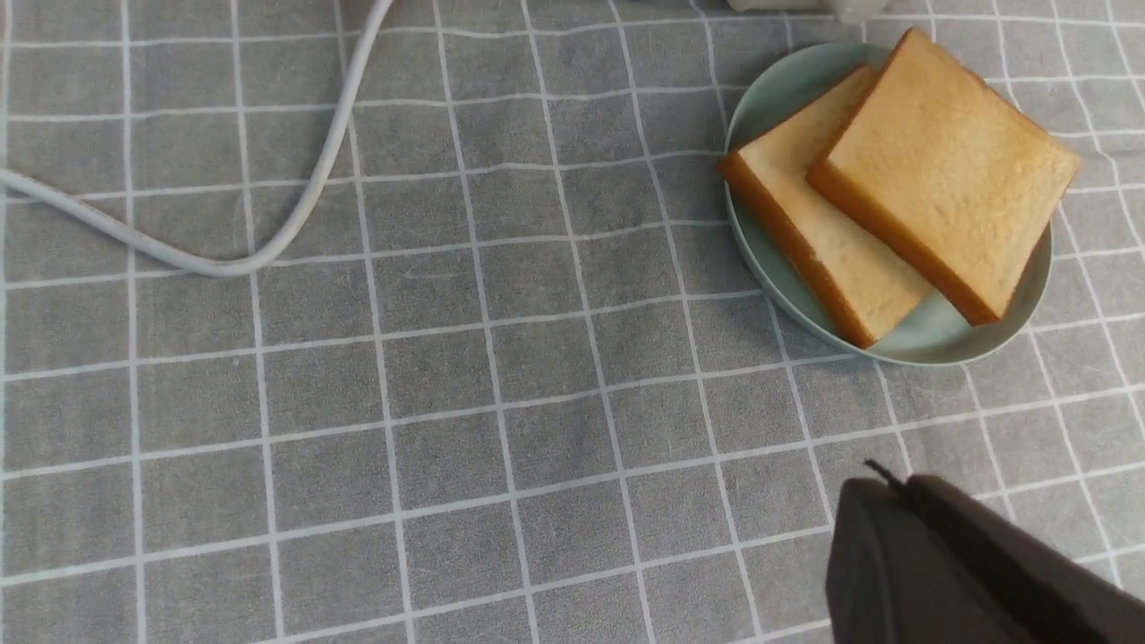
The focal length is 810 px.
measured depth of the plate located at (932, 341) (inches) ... 16.5
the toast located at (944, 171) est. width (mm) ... 106
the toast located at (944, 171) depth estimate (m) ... 0.392
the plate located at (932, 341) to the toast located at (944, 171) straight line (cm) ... 8.7
